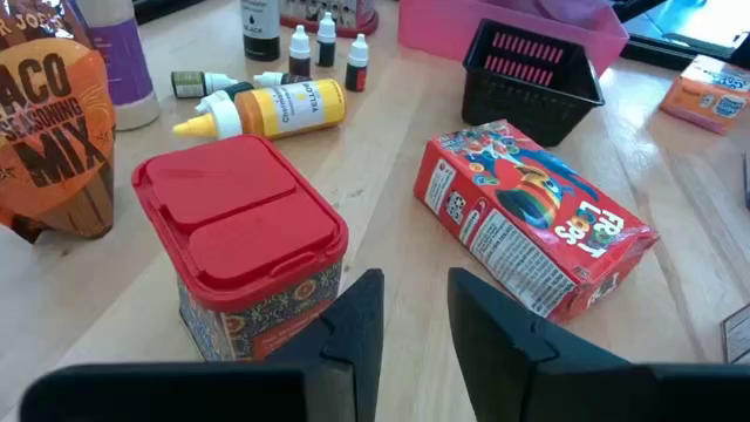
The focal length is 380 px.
A scan reads the image's pixels row by row starting from the top. Which does it reach first, the packet located at [55, 104] or the red lid located at [251, 230]?
the packet
Would moving the gripper left in the camera's view bring it closer to the red lid located at [251, 230]?
yes
Name the side of the packet located at [55, 104] where the red lid located at [251, 230] isn't, left or right.
left
Turning the photo 90 degrees so its left edge becomes the bottom, would the packet located at [55, 104] be below or above the gripper?
below
